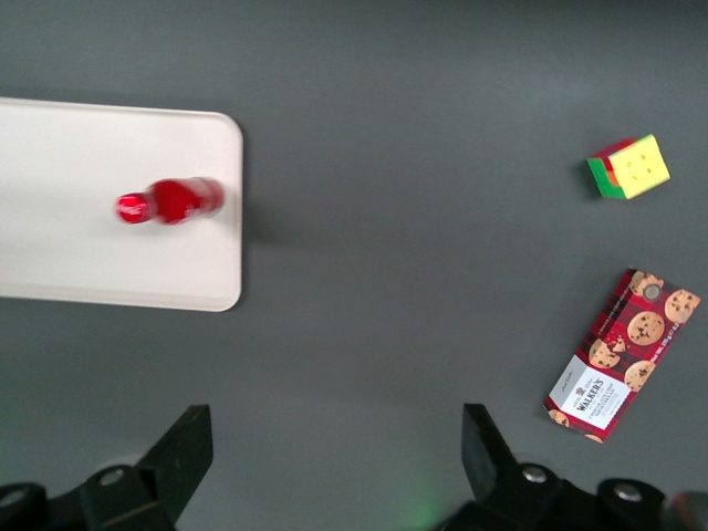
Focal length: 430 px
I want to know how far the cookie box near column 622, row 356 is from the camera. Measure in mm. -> 572 millimeters
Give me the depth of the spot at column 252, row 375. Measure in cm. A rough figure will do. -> 63 centimeters
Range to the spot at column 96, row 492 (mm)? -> 93 millimeters
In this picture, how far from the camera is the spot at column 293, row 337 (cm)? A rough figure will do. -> 62 centimeters
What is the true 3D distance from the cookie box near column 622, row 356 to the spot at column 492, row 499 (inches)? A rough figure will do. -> 23 inches
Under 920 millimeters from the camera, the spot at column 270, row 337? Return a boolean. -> True
